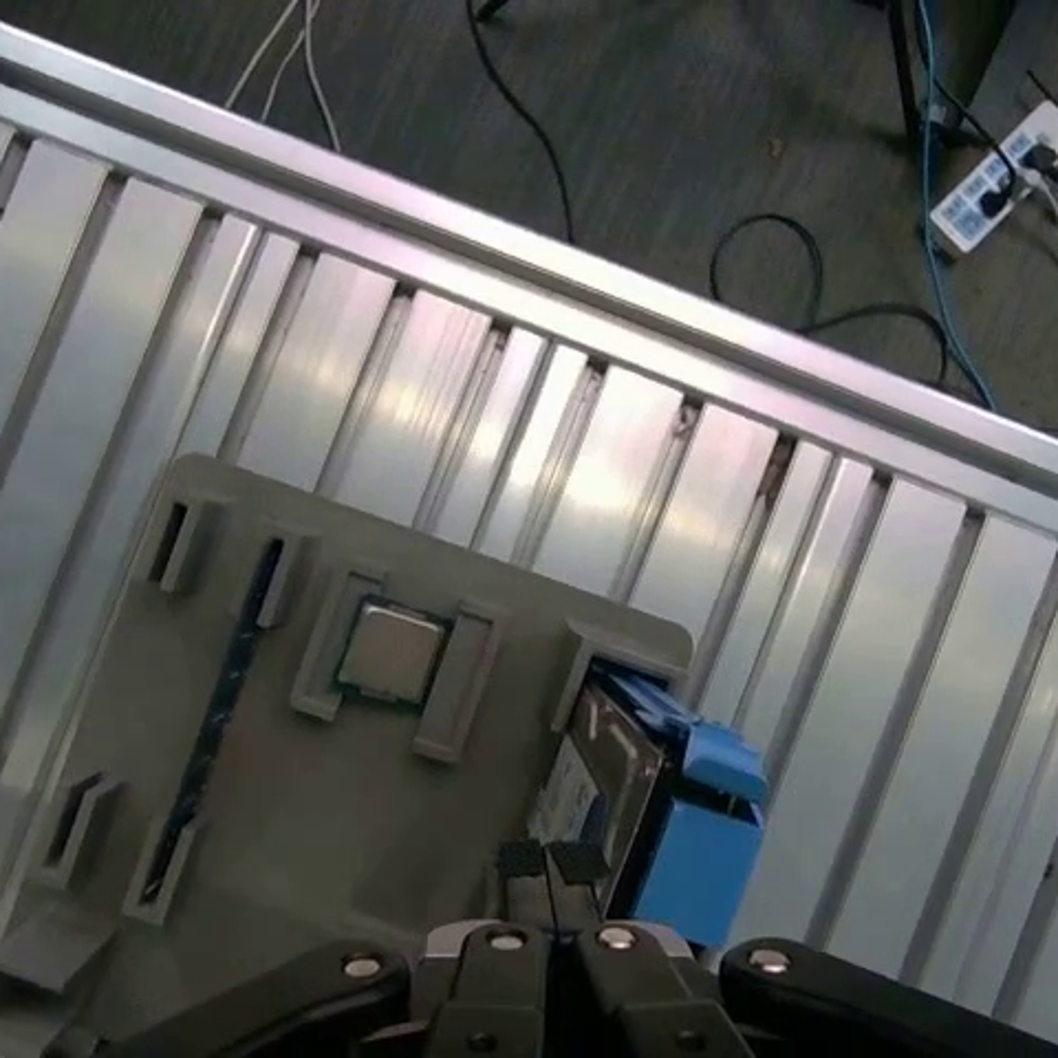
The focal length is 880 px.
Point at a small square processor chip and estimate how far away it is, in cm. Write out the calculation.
Location: (391, 653)
Edges: (376, 698), (407, 610)
Apparent size = √((407 - 376)² + (698 - 610)²) = 93 px
Real size ≈ 3.4 cm
Distance = focal length × real size / apparent size = 880 × 3.4 / 93 = 32.2 cm
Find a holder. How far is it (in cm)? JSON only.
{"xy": [236, 838], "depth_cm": 32.4}
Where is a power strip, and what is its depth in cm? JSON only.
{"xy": [992, 177], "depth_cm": 117.9}
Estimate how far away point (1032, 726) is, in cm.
34.2
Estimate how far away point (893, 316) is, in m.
1.201
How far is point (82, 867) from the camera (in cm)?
30.9
